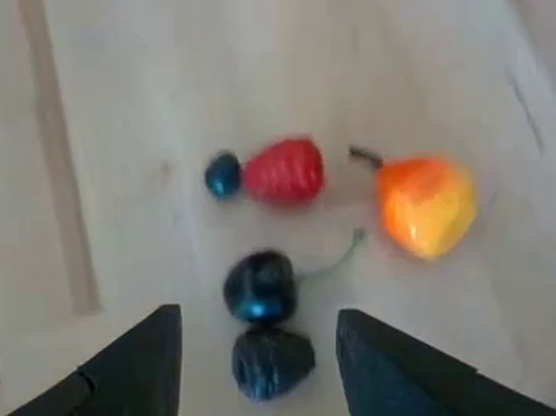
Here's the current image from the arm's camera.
Euclidean distance to the dark berry @ (268, 363) from fingertips: 5 centimeters.
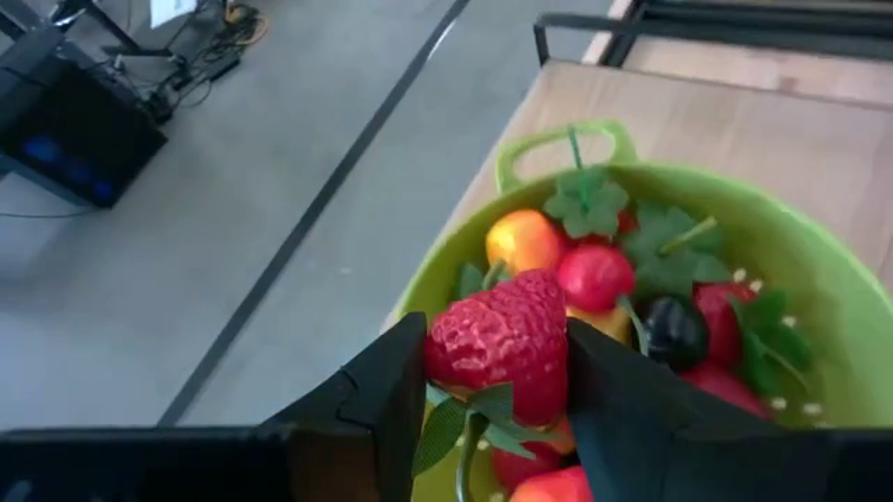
Euclidean distance to the red strawberry @ (505, 339) from fingertips: 2 centimeters.
